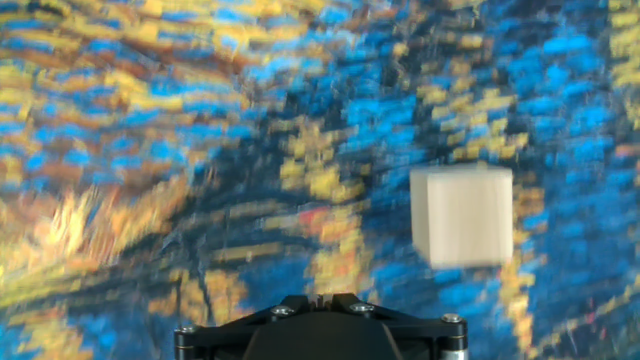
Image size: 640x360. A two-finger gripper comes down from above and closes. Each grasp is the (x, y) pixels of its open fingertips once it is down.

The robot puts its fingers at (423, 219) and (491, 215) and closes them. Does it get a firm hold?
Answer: No

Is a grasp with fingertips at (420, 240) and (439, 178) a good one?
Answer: No

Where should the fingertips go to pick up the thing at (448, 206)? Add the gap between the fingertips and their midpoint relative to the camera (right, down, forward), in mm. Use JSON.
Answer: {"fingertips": [[444, 154], [466, 265]], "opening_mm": 88, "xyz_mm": [101, 18, 346]}

